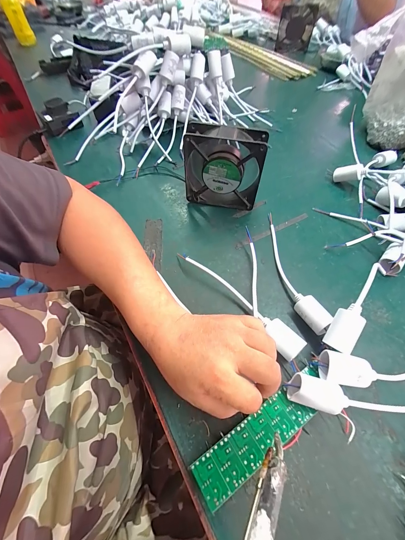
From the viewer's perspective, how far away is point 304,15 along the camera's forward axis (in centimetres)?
77.8

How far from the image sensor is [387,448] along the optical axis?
0.23 m

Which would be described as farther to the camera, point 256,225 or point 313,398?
point 256,225

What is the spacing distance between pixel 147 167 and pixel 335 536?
57.0cm

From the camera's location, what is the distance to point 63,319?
9.59 inches

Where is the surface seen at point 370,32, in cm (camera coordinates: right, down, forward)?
(31.5, -44.5, 42.5)

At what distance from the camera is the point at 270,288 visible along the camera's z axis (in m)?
0.33

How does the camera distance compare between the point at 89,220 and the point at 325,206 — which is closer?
the point at 89,220

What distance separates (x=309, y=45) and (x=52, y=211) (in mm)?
1081

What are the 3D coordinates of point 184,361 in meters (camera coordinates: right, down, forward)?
(-0.017, 0.082, 0.210)

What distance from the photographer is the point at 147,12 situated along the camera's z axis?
0.79 m

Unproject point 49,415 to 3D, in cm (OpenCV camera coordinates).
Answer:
(-14.4, 13.7, 22.2)

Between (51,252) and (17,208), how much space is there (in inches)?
2.40

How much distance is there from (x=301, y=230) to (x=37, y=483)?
0.43 meters

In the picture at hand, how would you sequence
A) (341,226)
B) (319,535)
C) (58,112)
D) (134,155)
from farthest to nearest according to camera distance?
(58,112) → (134,155) → (341,226) → (319,535)

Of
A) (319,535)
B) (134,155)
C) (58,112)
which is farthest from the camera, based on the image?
(58,112)

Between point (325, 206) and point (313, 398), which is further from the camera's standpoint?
point (325, 206)

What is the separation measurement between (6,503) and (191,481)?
14.3 cm

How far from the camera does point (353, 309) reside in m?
0.25

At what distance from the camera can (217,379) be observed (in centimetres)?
19.3

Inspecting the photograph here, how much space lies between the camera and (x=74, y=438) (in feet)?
0.67

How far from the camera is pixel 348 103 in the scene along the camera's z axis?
693 millimetres

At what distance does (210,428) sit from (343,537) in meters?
0.14
